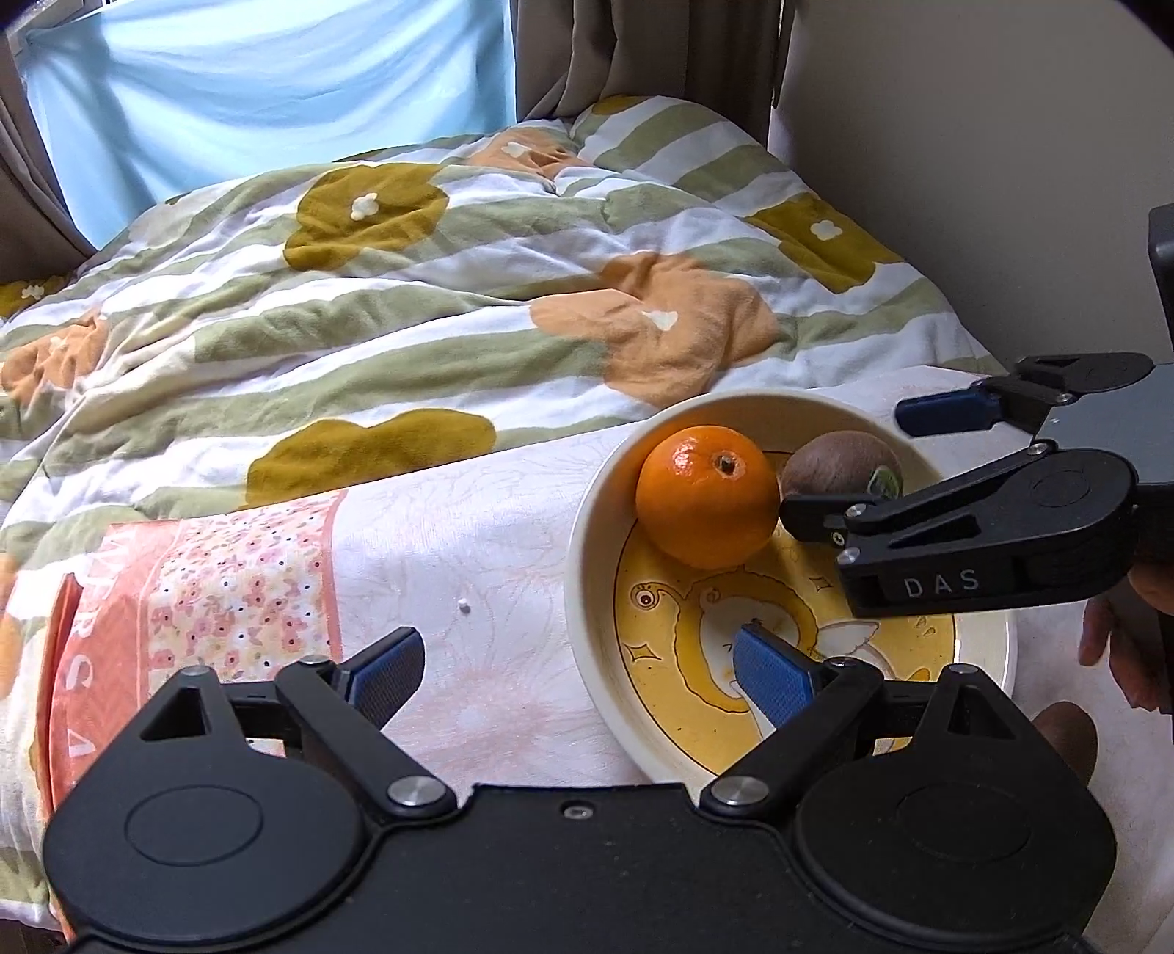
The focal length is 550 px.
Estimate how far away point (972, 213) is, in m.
0.649
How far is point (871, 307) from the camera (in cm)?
60.7
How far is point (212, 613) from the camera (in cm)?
20.9
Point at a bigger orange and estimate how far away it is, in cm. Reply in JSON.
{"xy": [706, 488], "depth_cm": 19.5}
